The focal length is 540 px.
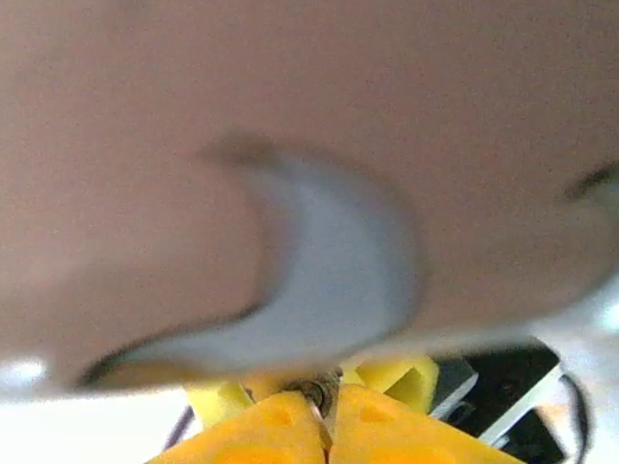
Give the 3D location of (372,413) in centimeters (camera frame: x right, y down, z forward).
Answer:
(1.0, 2.7, 8.2)

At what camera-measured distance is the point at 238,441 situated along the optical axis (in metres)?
0.074

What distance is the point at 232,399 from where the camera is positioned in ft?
0.383

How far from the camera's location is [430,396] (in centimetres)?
12.9

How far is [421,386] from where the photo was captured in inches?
4.93

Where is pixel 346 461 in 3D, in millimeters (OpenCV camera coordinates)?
(5, 28, 68)

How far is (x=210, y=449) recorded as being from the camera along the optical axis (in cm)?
7.2

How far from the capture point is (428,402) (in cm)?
12.8

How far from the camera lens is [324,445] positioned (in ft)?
0.240

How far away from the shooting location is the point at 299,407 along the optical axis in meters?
0.084
